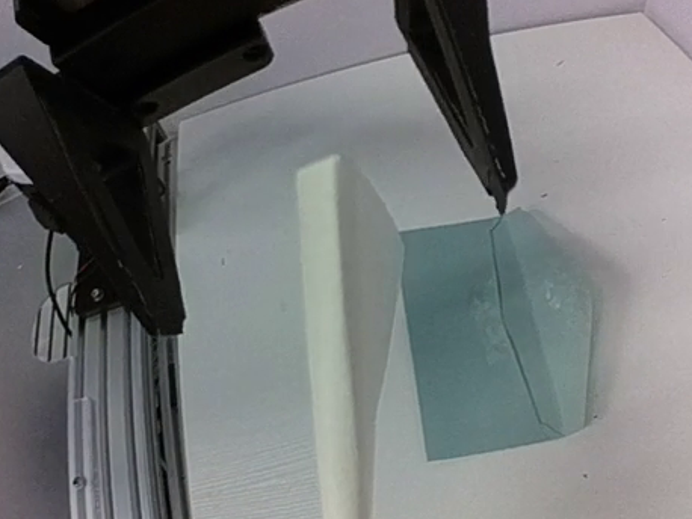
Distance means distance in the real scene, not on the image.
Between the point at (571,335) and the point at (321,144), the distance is thirty-five centimetres.
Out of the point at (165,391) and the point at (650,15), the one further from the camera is the point at (650,15).
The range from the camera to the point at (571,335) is forty-one centimetres.
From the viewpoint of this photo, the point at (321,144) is fifty-nine centimetres away.
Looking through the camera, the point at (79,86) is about thirteen centimetres away.
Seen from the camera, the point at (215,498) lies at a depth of thirty-nine centimetres.
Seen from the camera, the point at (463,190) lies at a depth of fifty-one centimetres.
